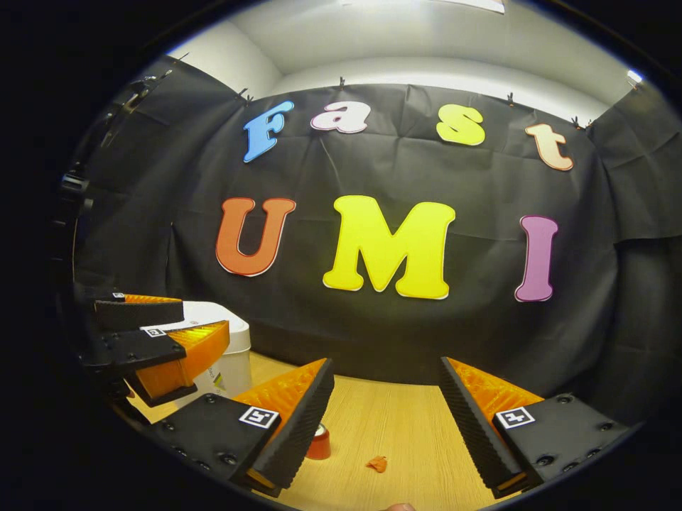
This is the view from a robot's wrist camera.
In the real scene, the spot at pixel (298, 399) and the spot at pixel (549, 283) are separated by seventy-five centimetres, point to point.
The spot at pixel (527, 221) sits fifty centimetres from the camera.
Between the spot at pixel (575, 211) and the spot at pixel (262, 140), the object deeper in the scene is the spot at pixel (262, 140).
Ranking the spot at pixel (538, 306) and the spot at pixel (298, 399) by depth, the farther comes out as the spot at pixel (538, 306).
The z-distance from the camera to the spot at pixel (549, 283) is forty-six centimetres.
From the viewpoint of this photo, the spot at pixel (356, 281) is sixty-four centimetres away.
